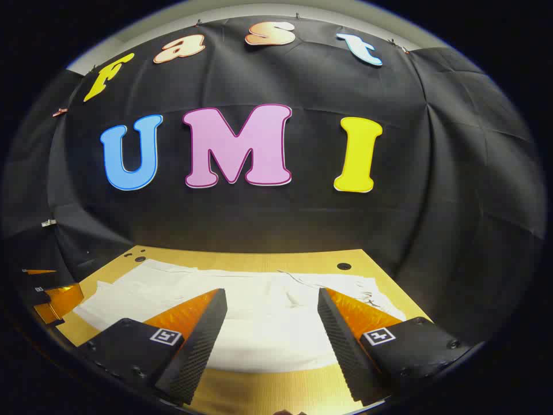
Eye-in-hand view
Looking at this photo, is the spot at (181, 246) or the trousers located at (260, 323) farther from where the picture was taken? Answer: It's the spot at (181, 246).
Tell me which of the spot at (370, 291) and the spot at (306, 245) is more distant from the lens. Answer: That's the spot at (306, 245).
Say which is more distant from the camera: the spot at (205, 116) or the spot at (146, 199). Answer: the spot at (146, 199)
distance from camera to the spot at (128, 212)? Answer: Its depth is about 573 millimetres.
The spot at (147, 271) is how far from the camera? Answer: It's roughly 506 millimetres from the lens.
